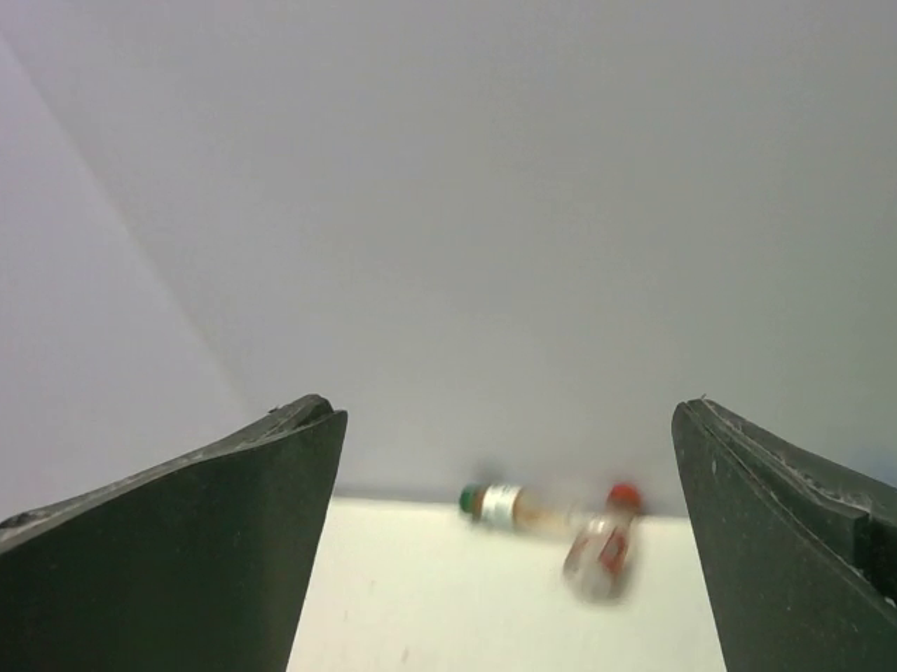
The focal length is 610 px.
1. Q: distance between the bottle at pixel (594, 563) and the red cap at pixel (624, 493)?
12.7 cm
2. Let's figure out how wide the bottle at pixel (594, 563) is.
6.1 cm
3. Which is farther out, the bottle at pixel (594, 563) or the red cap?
the red cap
